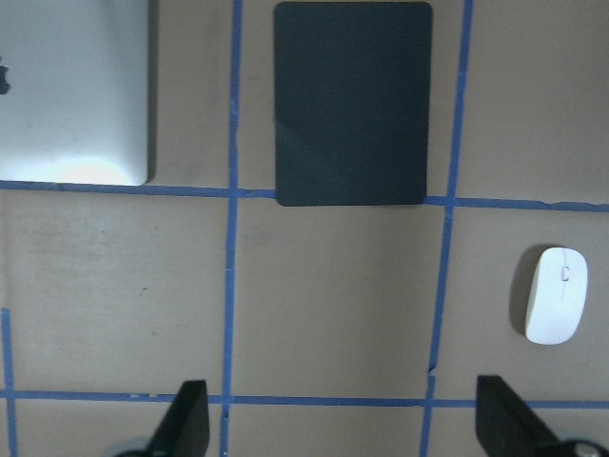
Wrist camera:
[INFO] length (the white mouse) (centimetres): 11.0
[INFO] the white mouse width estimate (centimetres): 6.3
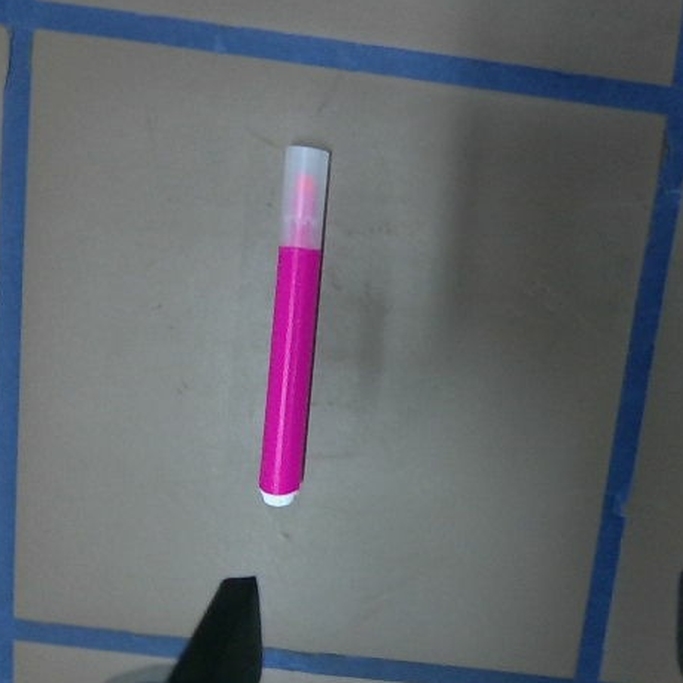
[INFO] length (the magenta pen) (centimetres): 13.5
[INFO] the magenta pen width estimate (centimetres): 1.5
